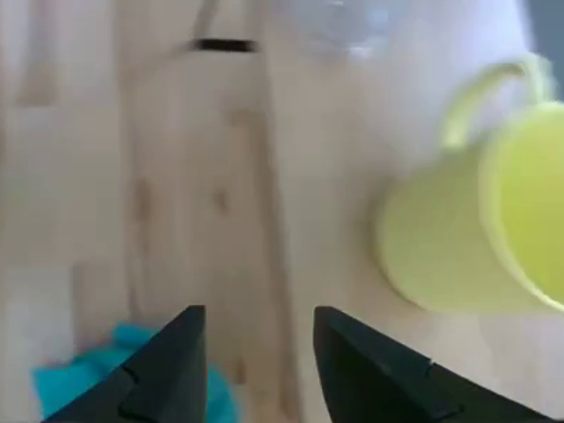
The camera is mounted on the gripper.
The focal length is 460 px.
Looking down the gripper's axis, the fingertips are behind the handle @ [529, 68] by 11.9 cm.
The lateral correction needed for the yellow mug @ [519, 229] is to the right.
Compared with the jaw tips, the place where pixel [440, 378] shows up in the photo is lower.
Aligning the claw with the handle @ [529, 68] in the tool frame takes 12.2 cm right and 5.9 cm up.
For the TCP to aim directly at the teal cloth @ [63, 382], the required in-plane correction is 12.4 cm left and 14.3 cm down.
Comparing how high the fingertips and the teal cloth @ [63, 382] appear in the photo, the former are higher.
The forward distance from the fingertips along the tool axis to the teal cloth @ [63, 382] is 16.5 cm.
